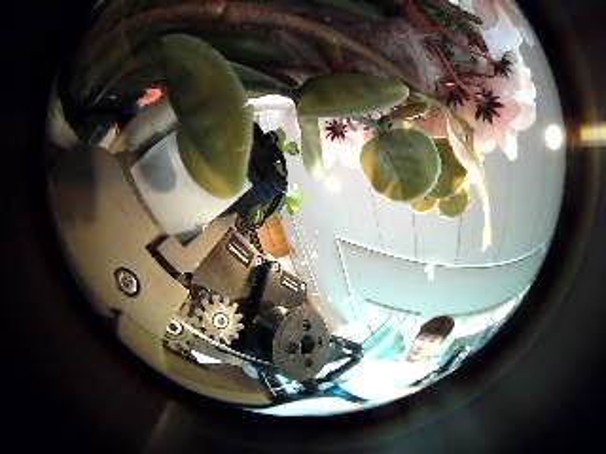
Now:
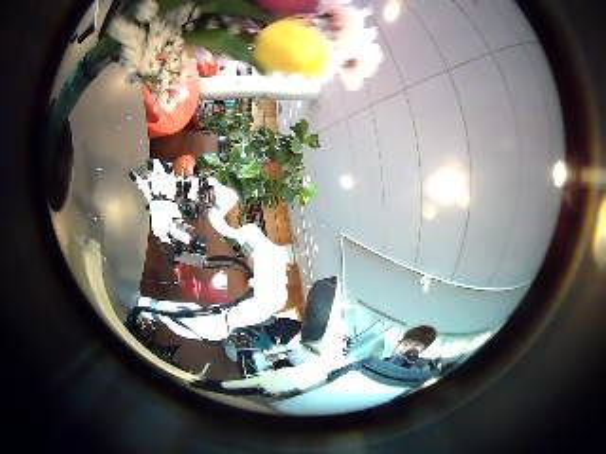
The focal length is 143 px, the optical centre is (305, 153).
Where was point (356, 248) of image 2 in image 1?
[354, 249]
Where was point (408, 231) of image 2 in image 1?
[402, 224]
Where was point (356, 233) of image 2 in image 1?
[351, 233]
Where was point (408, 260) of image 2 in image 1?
[408, 253]
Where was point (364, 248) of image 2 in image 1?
[362, 247]
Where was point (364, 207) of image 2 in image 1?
[354, 207]
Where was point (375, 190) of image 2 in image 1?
[363, 188]
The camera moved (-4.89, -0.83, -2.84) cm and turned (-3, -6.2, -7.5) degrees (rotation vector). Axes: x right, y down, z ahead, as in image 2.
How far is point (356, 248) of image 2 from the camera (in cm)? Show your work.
In image 1: (354, 249)
Lens distortion: too large to triangulate
Depth ≈ 232.0 cm
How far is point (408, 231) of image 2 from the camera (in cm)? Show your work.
In image 1: (402, 224)
Lens distortion: too large to triangulate
Depth ≈ 147.6 cm
